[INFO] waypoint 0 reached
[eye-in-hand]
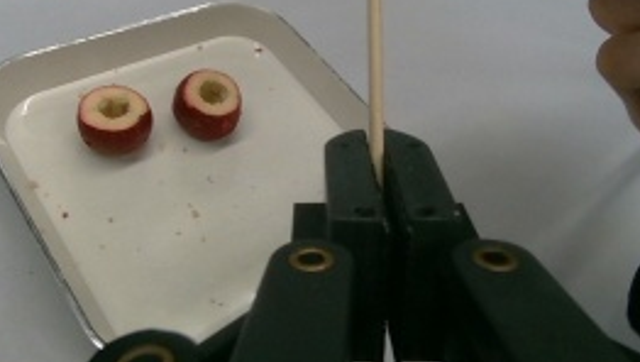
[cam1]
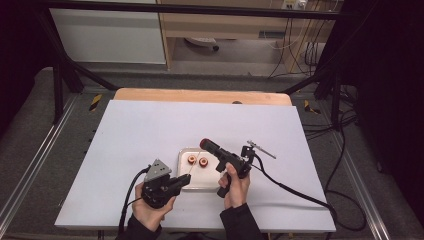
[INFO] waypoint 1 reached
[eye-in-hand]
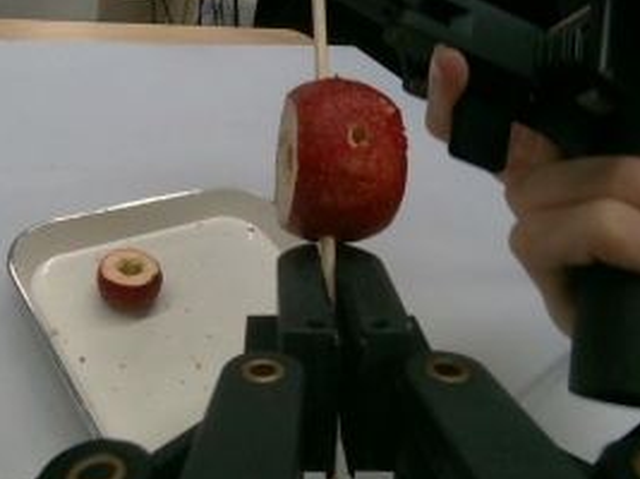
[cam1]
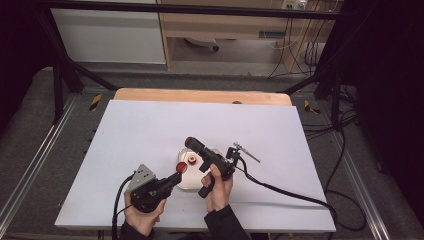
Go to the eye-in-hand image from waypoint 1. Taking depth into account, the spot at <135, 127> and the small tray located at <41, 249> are 150mm apart.
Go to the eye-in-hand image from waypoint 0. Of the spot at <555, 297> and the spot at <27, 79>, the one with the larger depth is the spot at <27, 79>.
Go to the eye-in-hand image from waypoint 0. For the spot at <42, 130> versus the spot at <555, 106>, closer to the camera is the spot at <42, 130>.
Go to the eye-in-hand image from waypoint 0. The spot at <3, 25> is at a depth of 251mm.
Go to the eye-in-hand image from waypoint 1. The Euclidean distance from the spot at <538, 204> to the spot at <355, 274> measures 84mm.
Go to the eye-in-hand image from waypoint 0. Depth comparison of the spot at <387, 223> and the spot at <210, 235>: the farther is the spot at <210, 235>.
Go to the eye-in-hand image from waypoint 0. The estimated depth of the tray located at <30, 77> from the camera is 224mm.
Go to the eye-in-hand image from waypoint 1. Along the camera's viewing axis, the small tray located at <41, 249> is 236mm out.
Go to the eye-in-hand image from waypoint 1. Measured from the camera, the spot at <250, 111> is 438mm away.
